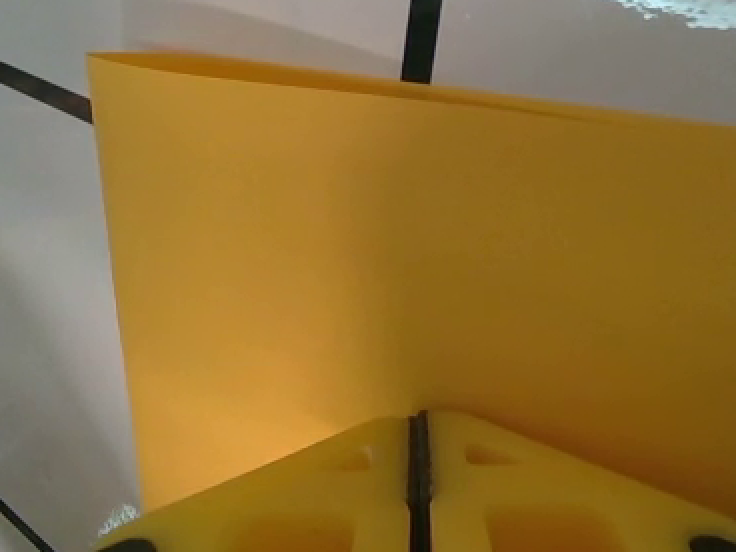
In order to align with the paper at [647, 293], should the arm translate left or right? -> Right.
